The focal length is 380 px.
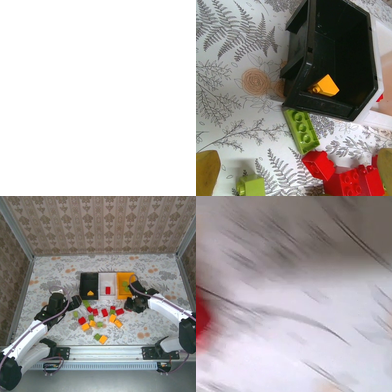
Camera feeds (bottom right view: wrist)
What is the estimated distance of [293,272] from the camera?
14.8 cm

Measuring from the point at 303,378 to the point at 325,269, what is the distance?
47 mm

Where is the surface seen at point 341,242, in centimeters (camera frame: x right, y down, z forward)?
(1.6, -1.9, 14.3)

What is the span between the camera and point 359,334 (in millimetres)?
153

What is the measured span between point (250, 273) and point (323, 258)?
0.093 ft

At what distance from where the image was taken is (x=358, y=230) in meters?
0.14

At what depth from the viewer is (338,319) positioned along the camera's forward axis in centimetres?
15.2

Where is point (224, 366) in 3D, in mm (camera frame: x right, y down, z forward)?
(-30, 32, 164)

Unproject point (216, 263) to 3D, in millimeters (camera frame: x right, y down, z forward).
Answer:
(-31, -12, 150)

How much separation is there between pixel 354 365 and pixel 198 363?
0.07 meters

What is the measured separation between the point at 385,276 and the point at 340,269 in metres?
0.02

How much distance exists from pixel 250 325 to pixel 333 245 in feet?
0.15

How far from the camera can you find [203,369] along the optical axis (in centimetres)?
16.5

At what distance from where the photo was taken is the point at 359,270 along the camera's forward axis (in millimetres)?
145

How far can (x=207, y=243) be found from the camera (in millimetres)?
148

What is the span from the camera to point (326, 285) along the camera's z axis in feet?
0.49

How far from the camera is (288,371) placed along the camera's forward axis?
16.1cm

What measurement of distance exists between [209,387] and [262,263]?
0.06m
